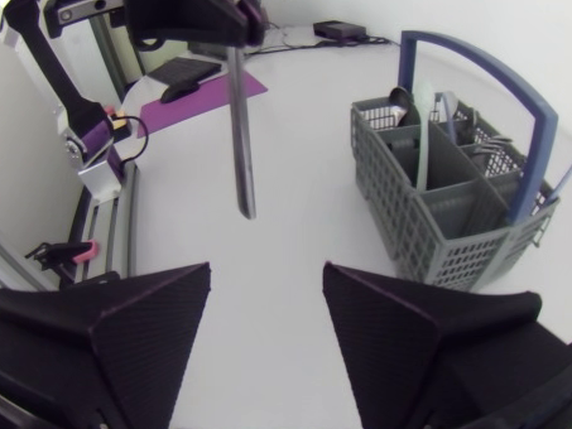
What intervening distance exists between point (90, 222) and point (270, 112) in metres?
0.418

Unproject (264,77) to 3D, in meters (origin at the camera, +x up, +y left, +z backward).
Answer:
(0.393, 0.059, -0.757)

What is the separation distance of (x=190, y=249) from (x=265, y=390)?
0.671 ft

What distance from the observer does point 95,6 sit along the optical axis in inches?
3.80

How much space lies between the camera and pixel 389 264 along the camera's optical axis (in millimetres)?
302

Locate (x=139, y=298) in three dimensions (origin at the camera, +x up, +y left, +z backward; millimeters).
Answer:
(-20, 33, -57)

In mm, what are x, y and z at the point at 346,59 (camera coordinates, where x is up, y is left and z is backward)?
(474, -194, -783)

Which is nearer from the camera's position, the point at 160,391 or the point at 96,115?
the point at 160,391

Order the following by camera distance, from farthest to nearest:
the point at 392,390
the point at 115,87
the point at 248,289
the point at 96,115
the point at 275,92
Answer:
the point at 115,87, the point at 275,92, the point at 96,115, the point at 248,289, the point at 392,390

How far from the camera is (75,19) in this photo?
9.5cm

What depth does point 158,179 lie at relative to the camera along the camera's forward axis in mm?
480

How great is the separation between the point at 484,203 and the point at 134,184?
0.501 m

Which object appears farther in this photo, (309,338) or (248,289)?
(248,289)

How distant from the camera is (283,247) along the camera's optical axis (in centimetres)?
34.0

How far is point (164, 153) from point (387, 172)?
17.82 inches

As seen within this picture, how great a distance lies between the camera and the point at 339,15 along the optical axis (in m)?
1.088

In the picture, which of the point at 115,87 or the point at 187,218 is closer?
the point at 187,218

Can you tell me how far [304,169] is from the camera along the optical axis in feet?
1.424

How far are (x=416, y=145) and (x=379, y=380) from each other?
0.290 m

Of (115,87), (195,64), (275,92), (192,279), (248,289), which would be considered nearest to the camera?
(192,279)

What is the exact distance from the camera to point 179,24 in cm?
10.8

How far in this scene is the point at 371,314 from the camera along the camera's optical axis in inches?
3.04

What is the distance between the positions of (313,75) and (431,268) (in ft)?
2.185
